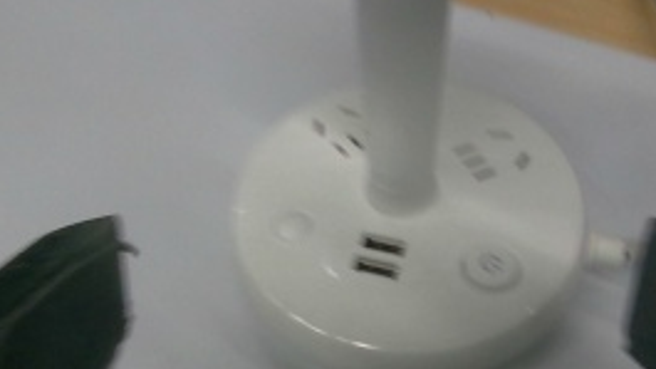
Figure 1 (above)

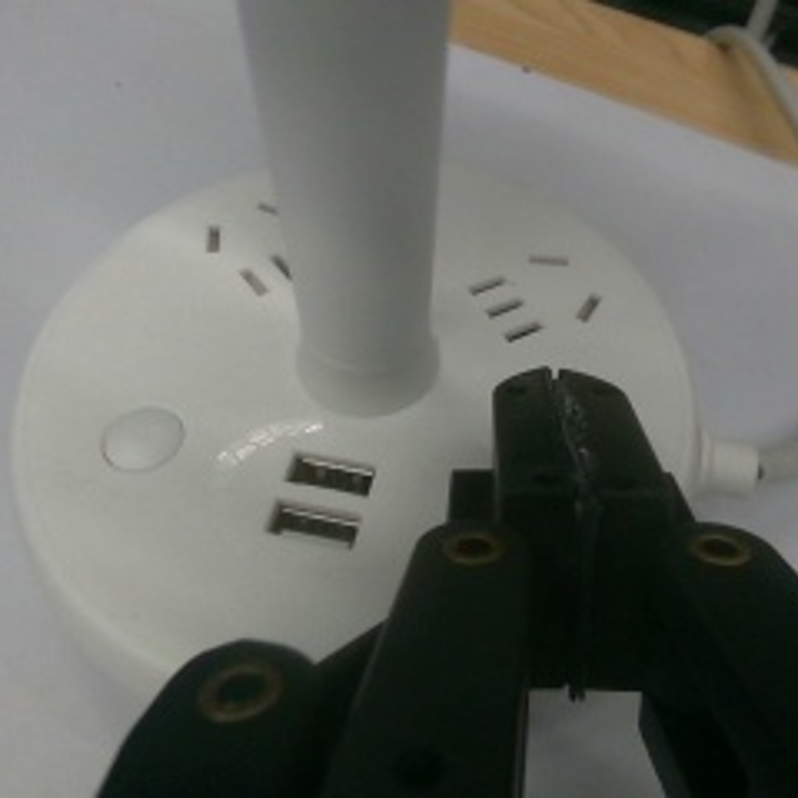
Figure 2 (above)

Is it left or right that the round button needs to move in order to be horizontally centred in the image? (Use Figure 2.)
right
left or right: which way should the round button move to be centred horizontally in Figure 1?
left
